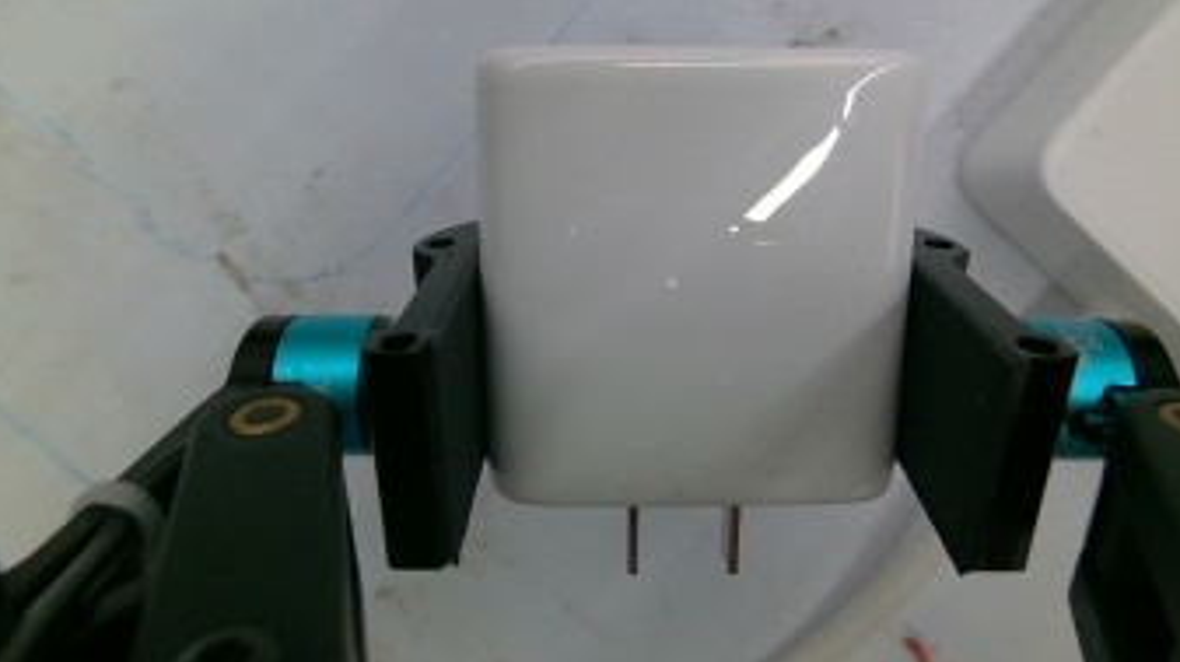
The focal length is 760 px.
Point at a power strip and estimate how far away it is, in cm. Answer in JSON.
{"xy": [1160, 166], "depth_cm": 13.3}
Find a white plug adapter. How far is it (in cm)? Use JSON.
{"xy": [698, 169], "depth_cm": 8.4}
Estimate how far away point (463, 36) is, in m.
0.157
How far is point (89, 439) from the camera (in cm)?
16.0
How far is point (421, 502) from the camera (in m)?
0.076
